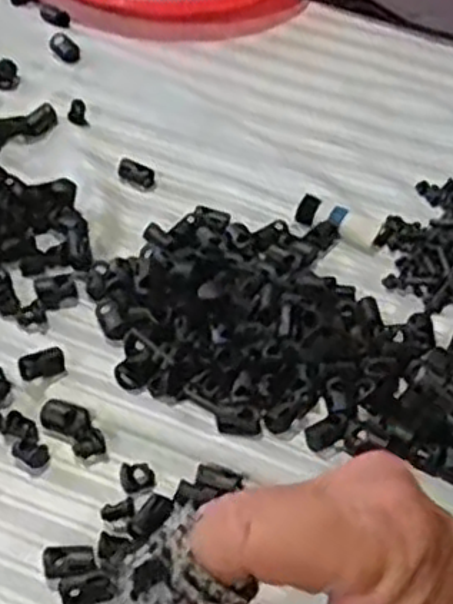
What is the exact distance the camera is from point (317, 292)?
439 mm

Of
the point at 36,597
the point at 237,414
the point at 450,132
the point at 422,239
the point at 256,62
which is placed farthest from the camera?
the point at 256,62

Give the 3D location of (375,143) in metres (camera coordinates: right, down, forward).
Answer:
(0.092, -0.096, 0.556)

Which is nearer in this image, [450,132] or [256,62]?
[450,132]

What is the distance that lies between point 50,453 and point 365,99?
322mm

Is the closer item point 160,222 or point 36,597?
point 36,597

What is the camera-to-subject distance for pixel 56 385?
0.411 m

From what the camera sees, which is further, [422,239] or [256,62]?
[256,62]

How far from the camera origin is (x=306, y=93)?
1.962 feet

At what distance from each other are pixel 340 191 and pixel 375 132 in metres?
0.064

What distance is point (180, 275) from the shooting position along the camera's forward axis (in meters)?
0.446

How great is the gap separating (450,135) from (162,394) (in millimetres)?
271

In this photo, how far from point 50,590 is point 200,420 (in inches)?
3.86

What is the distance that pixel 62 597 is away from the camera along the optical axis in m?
0.340

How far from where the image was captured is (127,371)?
16.34 inches

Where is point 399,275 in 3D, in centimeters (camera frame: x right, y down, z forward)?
(9.2, -1.3, 47.1)

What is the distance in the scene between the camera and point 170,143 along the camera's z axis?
1.822ft

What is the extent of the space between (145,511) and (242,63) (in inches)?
14.24

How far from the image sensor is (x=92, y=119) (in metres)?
0.568

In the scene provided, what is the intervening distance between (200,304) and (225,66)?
24.3 centimetres

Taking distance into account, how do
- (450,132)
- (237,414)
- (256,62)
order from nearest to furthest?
(237,414)
(450,132)
(256,62)

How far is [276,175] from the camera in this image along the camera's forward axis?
0.533 metres

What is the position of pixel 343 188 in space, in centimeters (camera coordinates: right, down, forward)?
(6.9, -6.5, 52.7)
